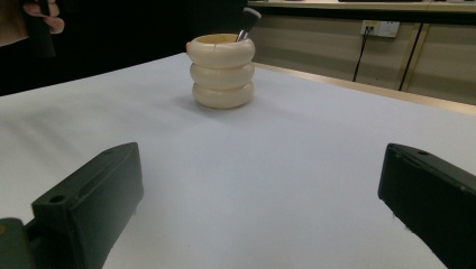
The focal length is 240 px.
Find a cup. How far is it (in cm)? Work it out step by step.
Position in the image: (222, 67)
Edge pixels: (190, 71), (254, 71)
Apparent span = 254 - 190 = 64 px
Physical span ≈ 9.8 cm
Distance = focal length · physical span / apparent span = 240 · 9.8 / 64 = 36.8 cm
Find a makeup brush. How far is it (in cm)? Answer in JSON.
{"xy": [252, 16], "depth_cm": 34.7}
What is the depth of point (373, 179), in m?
0.240
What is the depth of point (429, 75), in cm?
124.4
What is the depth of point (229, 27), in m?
1.317
